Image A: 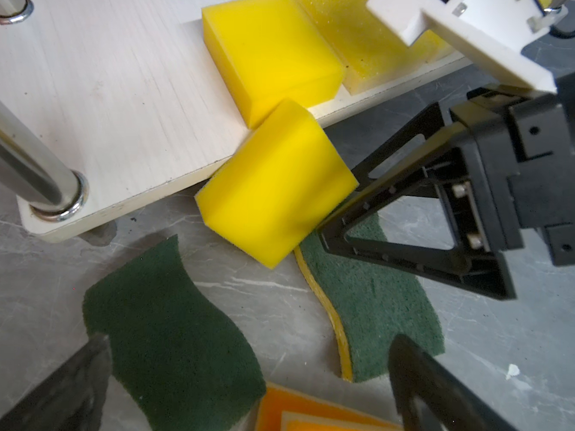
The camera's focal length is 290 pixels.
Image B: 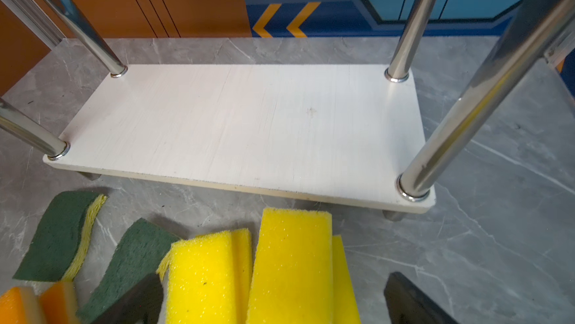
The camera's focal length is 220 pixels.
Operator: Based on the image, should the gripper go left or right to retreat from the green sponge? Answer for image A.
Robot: right
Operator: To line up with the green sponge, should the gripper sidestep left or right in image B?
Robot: left
